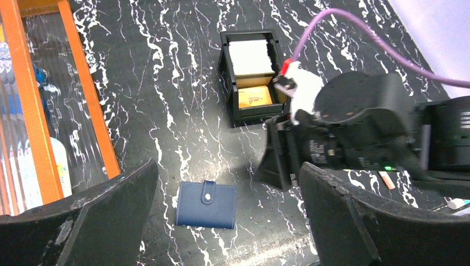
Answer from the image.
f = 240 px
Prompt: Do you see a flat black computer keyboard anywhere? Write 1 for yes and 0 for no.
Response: 0

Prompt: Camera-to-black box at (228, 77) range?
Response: 49.4cm, roughly.

